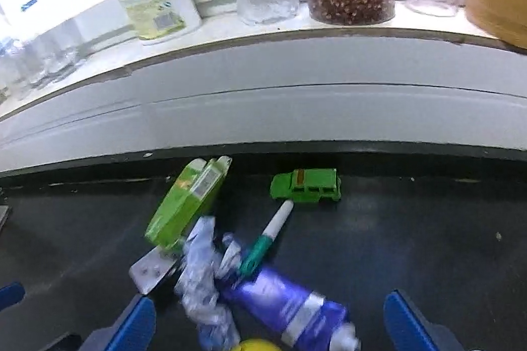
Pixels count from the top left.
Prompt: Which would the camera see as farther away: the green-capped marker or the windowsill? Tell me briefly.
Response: The green-capped marker is deeper.

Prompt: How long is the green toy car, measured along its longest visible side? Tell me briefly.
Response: 80 mm.

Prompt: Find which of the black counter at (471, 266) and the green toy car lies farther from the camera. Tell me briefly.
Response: The green toy car, I'd say.

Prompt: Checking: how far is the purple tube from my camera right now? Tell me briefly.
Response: Its depth is about 264 mm.

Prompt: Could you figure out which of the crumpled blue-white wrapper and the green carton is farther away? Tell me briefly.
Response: The green carton is the farther one.

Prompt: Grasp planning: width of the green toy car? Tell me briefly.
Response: Around 38 mm, I'd say.

